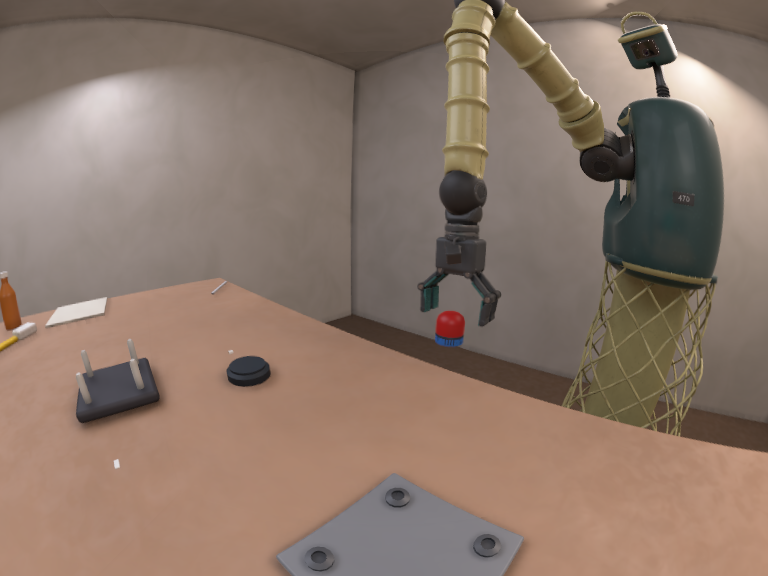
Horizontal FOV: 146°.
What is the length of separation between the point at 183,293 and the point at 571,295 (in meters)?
2.076

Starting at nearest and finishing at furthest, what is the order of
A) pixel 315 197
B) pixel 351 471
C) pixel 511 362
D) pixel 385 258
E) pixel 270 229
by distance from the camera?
1. pixel 351 471
2. pixel 511 362
3. pixel 270 229
4. pixel 315 197
5. pixel 385 258

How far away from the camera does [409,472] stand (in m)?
0.262

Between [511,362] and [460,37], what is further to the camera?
[511,362]

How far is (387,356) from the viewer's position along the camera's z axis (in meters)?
0.524

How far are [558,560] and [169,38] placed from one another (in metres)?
2.770

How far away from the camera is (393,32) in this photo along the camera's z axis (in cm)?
178.5

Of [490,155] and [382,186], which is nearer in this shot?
[490,155]

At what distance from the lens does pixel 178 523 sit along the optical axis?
0.161 metres

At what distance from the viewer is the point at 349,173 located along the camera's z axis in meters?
2.747

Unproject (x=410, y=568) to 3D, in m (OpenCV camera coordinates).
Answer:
(0.019, 0.202, 0.150)

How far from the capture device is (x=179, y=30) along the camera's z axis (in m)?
1.223

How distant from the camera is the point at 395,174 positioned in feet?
8.083

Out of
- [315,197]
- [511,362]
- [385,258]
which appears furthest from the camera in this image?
[385,258]

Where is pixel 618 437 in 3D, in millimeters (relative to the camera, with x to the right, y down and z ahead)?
(296, 189, 266)

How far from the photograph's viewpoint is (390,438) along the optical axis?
0.315 metres

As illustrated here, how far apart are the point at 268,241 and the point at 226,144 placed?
2.743ft

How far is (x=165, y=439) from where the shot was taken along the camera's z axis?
0.260 m

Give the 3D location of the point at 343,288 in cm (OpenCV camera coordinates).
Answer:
(-40.0, 0.5, 295.7)

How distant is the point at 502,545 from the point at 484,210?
2.088m

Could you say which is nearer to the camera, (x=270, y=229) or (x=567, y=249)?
(x=567, y=249)

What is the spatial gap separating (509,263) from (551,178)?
653 mm

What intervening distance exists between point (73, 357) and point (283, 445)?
1.789ft
